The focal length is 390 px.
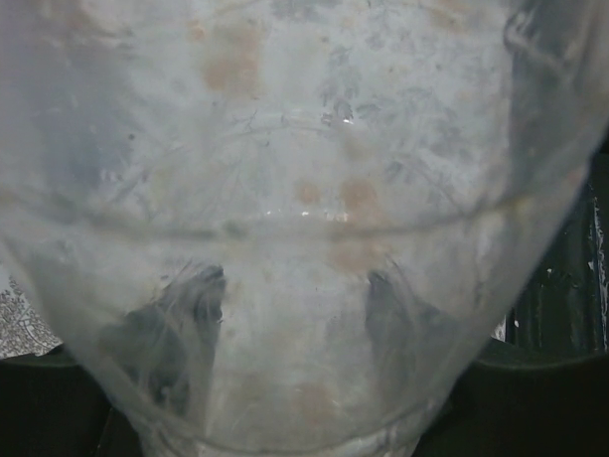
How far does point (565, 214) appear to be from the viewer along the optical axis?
0.307 m

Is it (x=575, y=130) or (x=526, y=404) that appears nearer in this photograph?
(x=526, y=404)

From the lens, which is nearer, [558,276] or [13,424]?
[13,424]

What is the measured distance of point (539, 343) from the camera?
0.261m

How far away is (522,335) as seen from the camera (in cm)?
26.2

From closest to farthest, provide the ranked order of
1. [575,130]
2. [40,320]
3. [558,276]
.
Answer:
[40,320]
[558,276]
[575,130]

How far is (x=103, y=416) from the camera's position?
0.060 metres

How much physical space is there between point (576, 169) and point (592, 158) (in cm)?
1.9

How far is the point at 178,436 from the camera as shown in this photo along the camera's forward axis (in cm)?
9.5

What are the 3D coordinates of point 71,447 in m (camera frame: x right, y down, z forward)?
(-0.035, 0.033, 0.056)

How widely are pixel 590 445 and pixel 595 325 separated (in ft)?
0.959

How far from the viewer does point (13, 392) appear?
0.045 m

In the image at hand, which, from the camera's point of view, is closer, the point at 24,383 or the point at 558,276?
the point at 24,383

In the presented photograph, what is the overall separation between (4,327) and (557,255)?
0.371 metres

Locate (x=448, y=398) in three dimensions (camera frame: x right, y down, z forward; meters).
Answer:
(0.024, 0.029, 0.065)

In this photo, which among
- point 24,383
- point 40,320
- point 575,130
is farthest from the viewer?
point 575,130

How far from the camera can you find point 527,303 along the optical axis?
0.890 feet

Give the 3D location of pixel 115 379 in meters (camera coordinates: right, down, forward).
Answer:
(-0.032, 0.025, 0.064)

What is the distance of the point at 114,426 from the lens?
0.063m

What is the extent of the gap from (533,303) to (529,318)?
0.012m

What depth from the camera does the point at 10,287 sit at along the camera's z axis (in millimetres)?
228

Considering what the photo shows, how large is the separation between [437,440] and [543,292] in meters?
0.251
